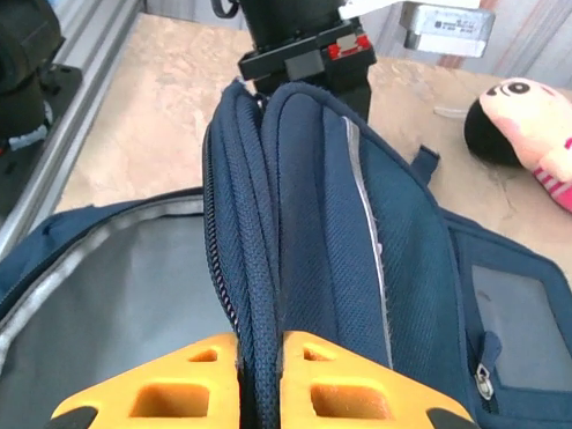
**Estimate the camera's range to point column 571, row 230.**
roughly 50.3 centimetres

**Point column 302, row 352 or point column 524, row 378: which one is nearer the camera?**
point column 302, row 352

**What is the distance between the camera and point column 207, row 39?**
roughly 58.1 centimetres

